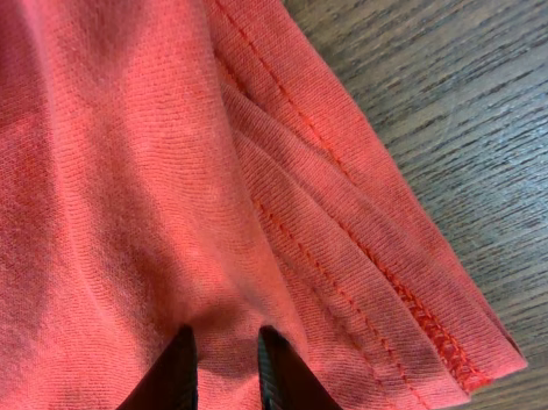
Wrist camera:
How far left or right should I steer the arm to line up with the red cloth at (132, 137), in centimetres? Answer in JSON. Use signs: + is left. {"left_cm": 2.1}
